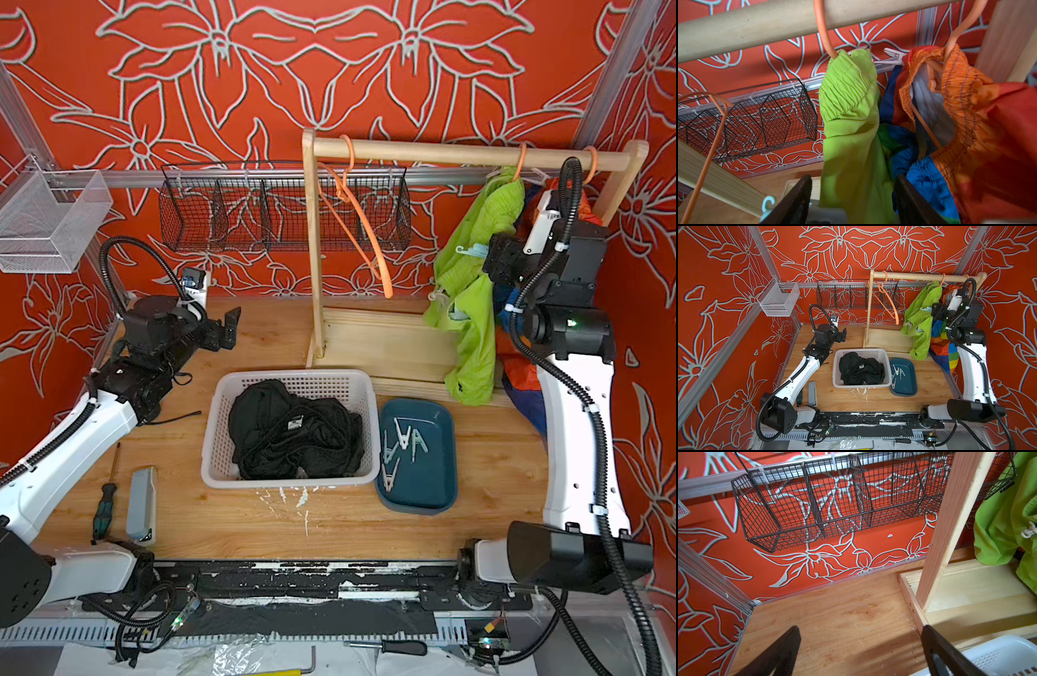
TCP correction for the hanging lime shorts near [853, 116]: left by 0.002 m, up by 0.024 m
fingers to the hanging lime shorts near [853, 116] forward along the gripper's pointing direction: 0.051 m
